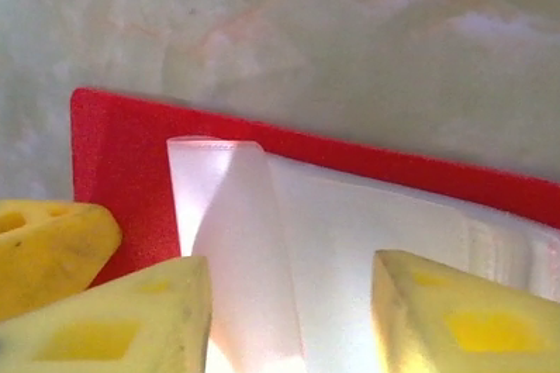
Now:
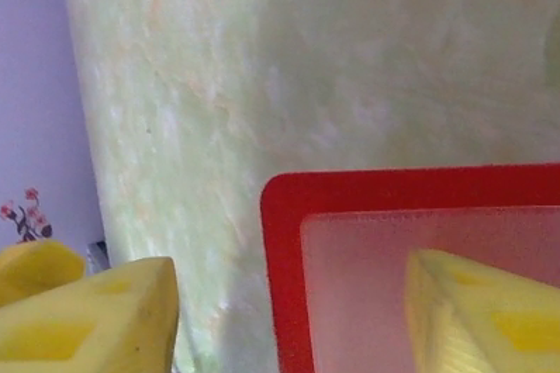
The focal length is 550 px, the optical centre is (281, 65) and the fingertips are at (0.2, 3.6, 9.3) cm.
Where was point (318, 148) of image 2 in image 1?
[23, 155]
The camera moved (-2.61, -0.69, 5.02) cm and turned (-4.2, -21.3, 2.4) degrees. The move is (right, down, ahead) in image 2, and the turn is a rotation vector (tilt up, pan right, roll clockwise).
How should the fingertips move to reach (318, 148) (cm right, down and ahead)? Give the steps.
Match in image 1: (23, 155)
Lens distortion: small
Without the rotation = (23, 155) rotated by (4.2, 21.3, -2.4) degrees = (248, 113)
Shift in x = 248 − 318 = -70 px
Pixels from centre = 248 − 281 = -33 px
Depth = (focal length × move right − pixels from centre × move ahead) / shift = (550 × (-2.61) − (-33) × 5.02) / (-70) = (-1435.5 − (-165.66)) / (-70) = -1269.84 / (-70) = 18.1 cm
Right of the camera = (x − centre x) × depth / focal length = (318 − 281) × 18.1 / 550 = 1.2 cm
Down from the camera = (y − centre y) × depth / focal length = (148 − 65) × 18.1 / 550 = 2.7 cm
From the fingertips = (right, down, depth) − fingertips = (1.2, 2.7, 18.1) − (0.2, 3.6, 9.3) = (1.0, -0.9, 8.8) cm
Between the fingers? no
